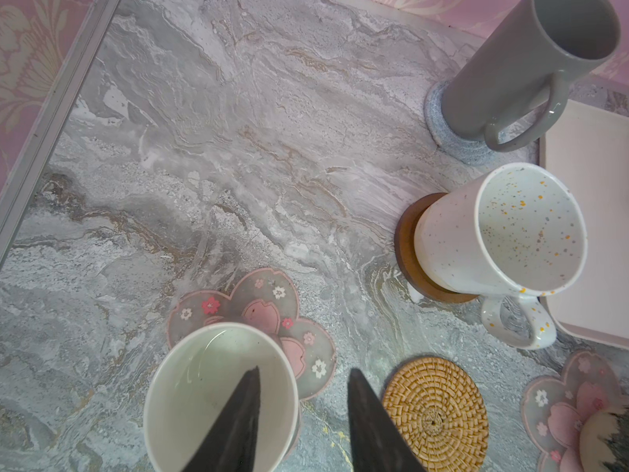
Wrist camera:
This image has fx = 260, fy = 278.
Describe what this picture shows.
A view from above shows black gripper fingers over a grey marbled surface with several cups, coasters and a pale tray.
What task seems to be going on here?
The gripper seems to be placing cups on coasters or picking them up.
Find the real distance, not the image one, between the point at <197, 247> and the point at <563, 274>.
0.29 metres.
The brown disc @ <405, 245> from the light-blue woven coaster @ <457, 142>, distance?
0.14 metres.
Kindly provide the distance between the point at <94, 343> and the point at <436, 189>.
0.36 metres.
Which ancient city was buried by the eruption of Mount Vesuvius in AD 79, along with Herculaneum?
Pompeii
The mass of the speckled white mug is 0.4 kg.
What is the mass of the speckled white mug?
0.4 kg
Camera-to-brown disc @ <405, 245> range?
0.27 metres.
